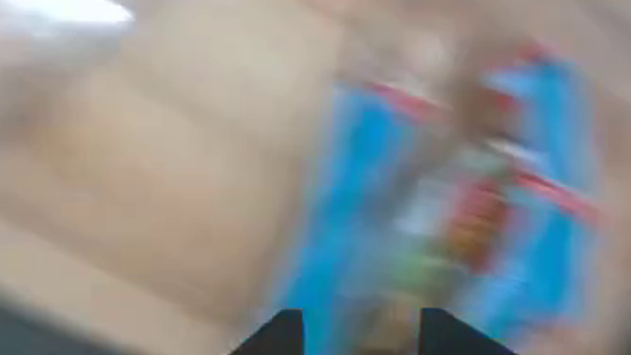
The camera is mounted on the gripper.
Quick one: depth of pixel (393, 265)?
Options: 24 cm | 12 cm
24 cm
Compute the norm of the vector from pixel (21, 274) to pixel (367, 36).
Options: 17 cm | 25 cm
17 cm
What's the camera's distance to pixel (99, 42)?
Options: 7 cm | 44 cm | 13 cm | 24 cm
24 cm
Need depth of pixel (21, 274) from the camera.
Options: 23 cm | 15 cm
23 cm
How far off is pixel (367, 36) from whoever took this picture?
Options: 40 cm | 27 cm | 18 cm
27 cm
